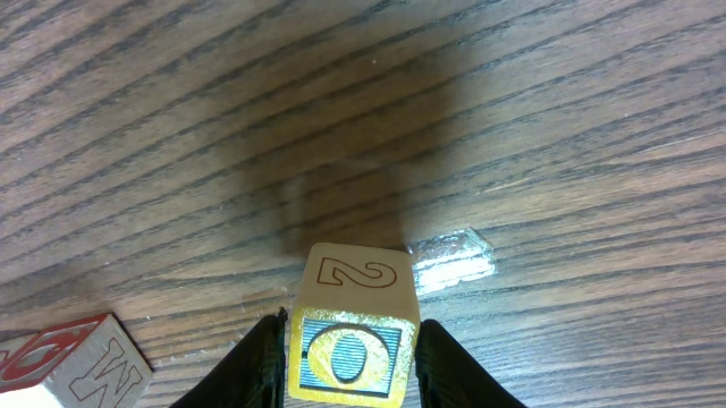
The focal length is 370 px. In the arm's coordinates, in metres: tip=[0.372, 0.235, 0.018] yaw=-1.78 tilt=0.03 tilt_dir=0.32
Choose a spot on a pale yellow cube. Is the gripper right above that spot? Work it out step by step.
Pale yellow cube: pixel (354, 306)
Going straight down, the gripper lands at: (359, 337)
Offset right in the picture ≈ -0.001 m
Offset up in the picture ≈ 0.012 m
Picture right, in the arm's axes = (cos(yaw), sin(yaw)) = (cos(-1.78), sin(-1.78)) = (-0.208, -0.978)
Picture up, in the arm's axes = (-sin(yaw), cos(yaw)) = (0.978, -0.208)
Move = offset right · picture right + offset up · picture up = -0.001 · (-0.208, -0.978) + 0.012 · (0.978, -0.208) = (0.012, -0.002) m
New position = tip + move = (0.372, 0.235) + (0.012, -0.002) = (0.384, 0.233) m
Distance to move = √(0.012² + (-0.002)²) = 0.012 m
Lined up (within 0.02 m)? 0.012 < 0.02, so yes
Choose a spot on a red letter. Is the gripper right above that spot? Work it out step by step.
Red letter: pixel (47, 350)
Going straight down, the gripper lands at: (359, 337)
Offset right in the picture ≈ -0.099 m
Offset up in the picture ≈ -0.020 m
Picture right, in the arm's axes = (cos(yaw), sin(yaw)) = (cos(-1.78), sin(-1.78)) = (-0.208, -0.978)
Picture up, in the arm's axes = (-sin(yaw), cos(yaw)) = (0.978, -0.208)
Move = offset right · picture right + offset up · picture up = -0.099 · (-0.208, -0.978) + (-0.020) · (0.978, -0.208) = (0.001, 0.101) m
New position = tip + move = (0.372, 0.235) + (0.001, 0.101) = (0.373, 0.336) m
Distance to move = √(0.001² + 0.101²) = 0.101 m
Lined up (within 0.02 m)? 0.101 ≥ 0.02, so no
